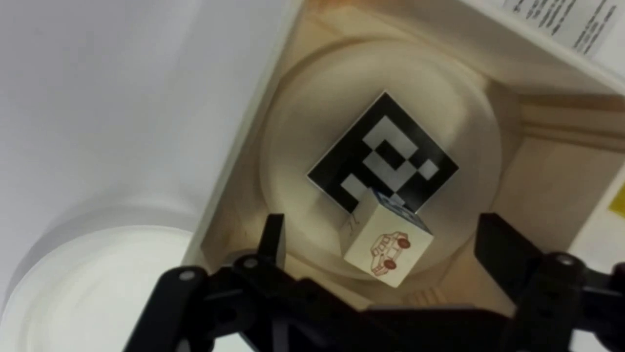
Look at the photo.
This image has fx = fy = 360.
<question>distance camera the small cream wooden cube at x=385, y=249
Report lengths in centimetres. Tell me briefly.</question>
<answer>Around 16 cm.</answer>
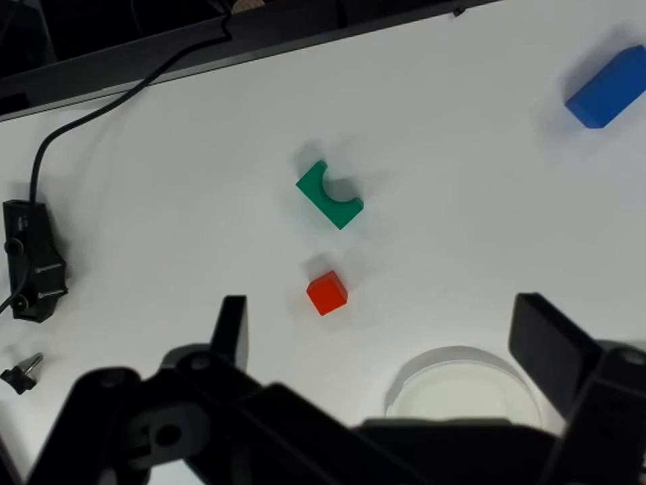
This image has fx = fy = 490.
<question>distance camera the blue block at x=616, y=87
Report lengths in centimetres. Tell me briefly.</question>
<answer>Around 41 cm.</answer>
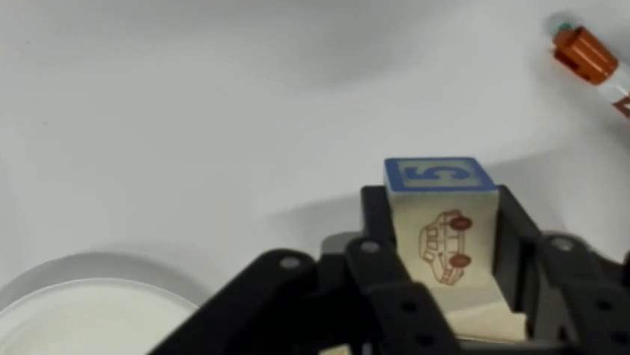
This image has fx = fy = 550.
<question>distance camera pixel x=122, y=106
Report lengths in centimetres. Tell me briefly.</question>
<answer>Around 26 cm.</answer>
